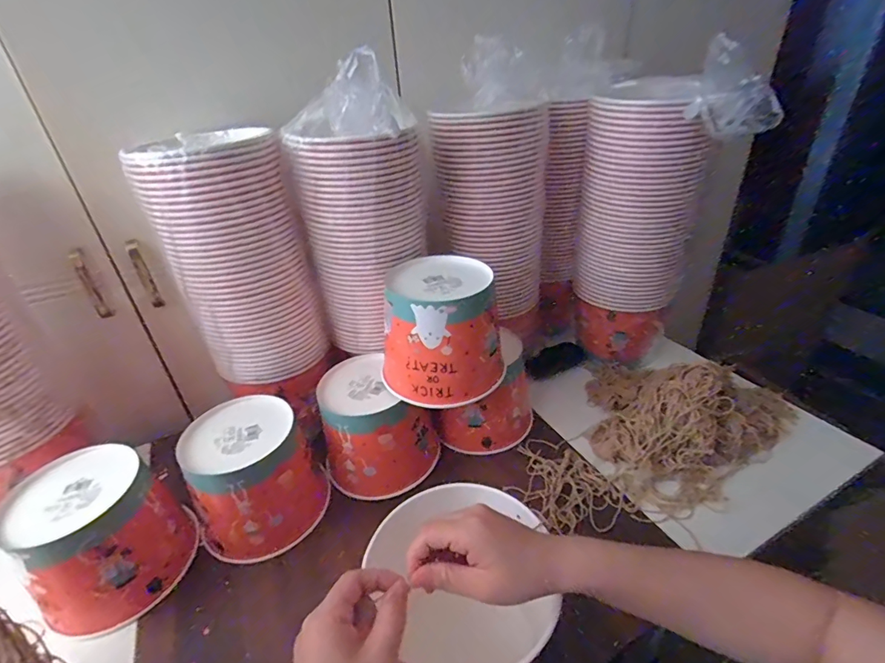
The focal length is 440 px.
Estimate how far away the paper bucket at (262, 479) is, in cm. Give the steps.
Edges: (228, 400), (280, 555)
True size ≈ 20.7 cm
Apparent size = √((280 - 228)² + (555 - 400)²) = 163 px
Distance from the camera = focal length · true size / apparent size = 440 · 20.7 / 163 = 55.9 cm
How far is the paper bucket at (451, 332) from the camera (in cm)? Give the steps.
Edges: (443, 255), (443, 409)
True size ≈ 19.7 cm
Apparent size = 409 - 255 = 154 px
Distance from the camera = focal length · true size / apparent size = 440 · 19.7 / 154 = 56.3 cm
